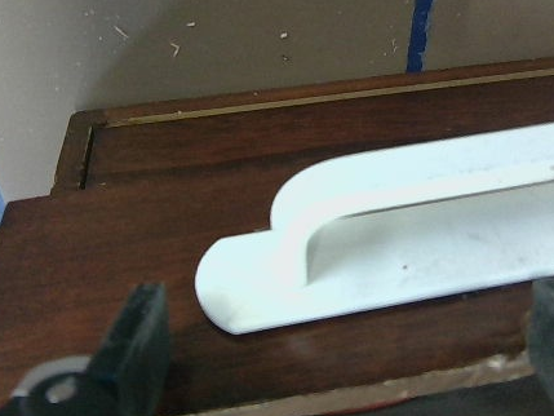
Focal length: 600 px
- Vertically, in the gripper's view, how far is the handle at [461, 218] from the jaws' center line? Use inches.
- About 0.2 inches up.
